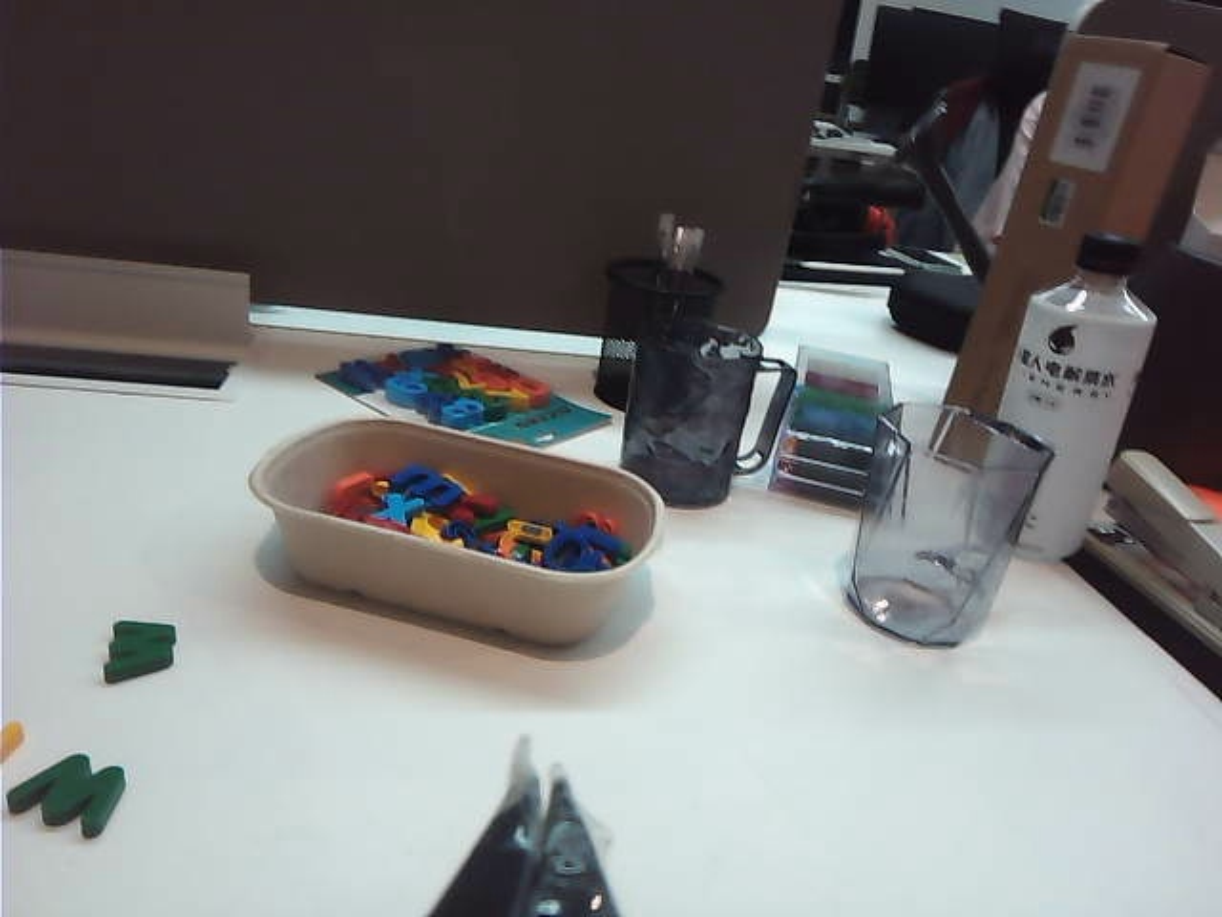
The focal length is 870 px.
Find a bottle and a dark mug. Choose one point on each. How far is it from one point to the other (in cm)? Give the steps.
Bottle: at (1083, 339), depth ≈ 47.8 cm
Dark mug: at (697, 367), depth ≈ 49.1 cm
Offset across the image ≈ 21.0 cm
Depth offset = 49.1 − 47.8 = 1.3 cm
Straight-line distance = √(offset across the image² + depth offset²) = √(21.0² + 1.3²) = 21.0 cm
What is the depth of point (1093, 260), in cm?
47.9
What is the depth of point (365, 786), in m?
0.30
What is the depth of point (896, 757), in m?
0.36
